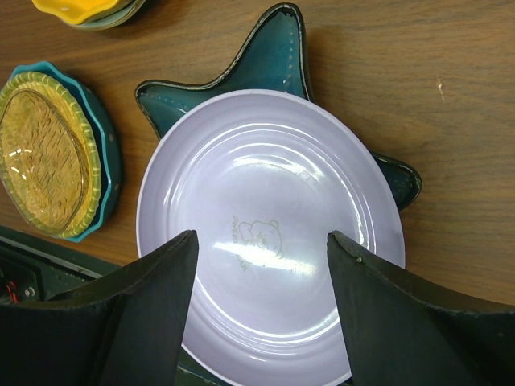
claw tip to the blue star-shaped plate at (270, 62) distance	11.8 centimetres
